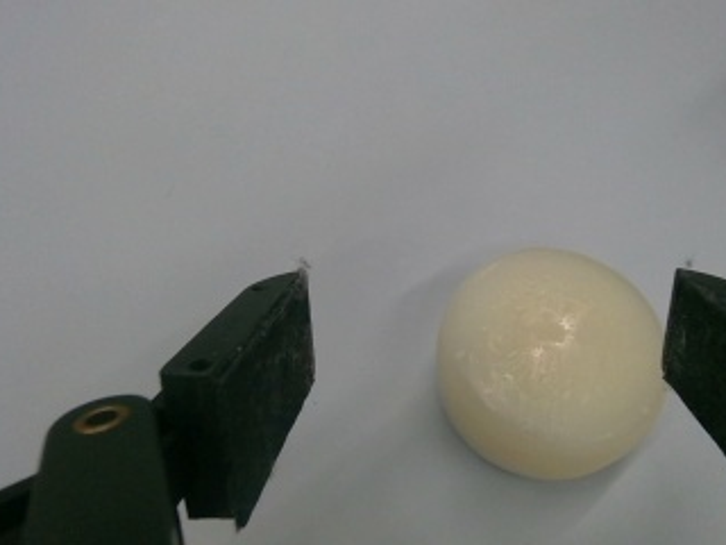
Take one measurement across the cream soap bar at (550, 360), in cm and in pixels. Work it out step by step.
Actual size ≈ 6.5 cm
Edge pixels: (550, 248), (550, 480)
Size in the image = 480 − 248 = 232 px
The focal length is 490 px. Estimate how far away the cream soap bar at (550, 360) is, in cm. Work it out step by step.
Distance = focal length × actual size ÷ size in the image = 490 × 6.5 ÷ 232 = 13.7 cm
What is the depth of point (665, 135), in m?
0.238
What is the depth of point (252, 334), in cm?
7.5
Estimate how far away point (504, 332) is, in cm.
13.4
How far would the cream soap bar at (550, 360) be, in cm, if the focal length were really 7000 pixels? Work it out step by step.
Distance = focal length × actual size ÷ size in the image = 7000 × 6.5 ÷ 232 = 196.1 cm
